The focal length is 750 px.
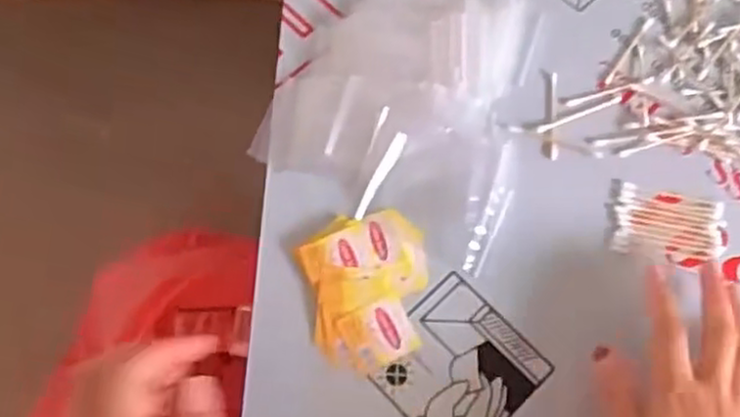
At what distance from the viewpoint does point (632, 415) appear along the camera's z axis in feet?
1.380

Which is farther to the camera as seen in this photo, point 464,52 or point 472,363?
point 464,52

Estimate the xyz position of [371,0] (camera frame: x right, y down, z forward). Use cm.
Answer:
(0.1, -16.6, 59.0)

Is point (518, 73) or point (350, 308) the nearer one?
point (350, 308)

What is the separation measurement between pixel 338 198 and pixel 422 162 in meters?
0.064

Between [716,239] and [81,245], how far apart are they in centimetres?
91.0

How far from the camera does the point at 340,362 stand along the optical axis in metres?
0.483

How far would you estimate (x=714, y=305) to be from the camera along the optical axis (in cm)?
44.4

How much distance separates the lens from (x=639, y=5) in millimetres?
579

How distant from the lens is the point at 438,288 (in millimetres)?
499

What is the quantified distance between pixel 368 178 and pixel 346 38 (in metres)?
0.117

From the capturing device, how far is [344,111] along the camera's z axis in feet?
1.769

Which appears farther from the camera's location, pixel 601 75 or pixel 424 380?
pixel 601 75

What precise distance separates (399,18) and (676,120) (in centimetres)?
22.3

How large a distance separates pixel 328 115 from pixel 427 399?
211 millimetres

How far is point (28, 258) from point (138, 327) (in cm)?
44.1

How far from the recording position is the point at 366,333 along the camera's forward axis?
0.487m

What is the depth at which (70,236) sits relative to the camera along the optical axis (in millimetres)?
1115

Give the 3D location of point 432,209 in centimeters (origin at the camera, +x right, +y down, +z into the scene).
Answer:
(4.3, 0.1, 51.4)

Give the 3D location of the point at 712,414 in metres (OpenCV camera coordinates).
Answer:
(0.192, 0.116, 0.408)

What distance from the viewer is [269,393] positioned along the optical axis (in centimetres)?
48.0
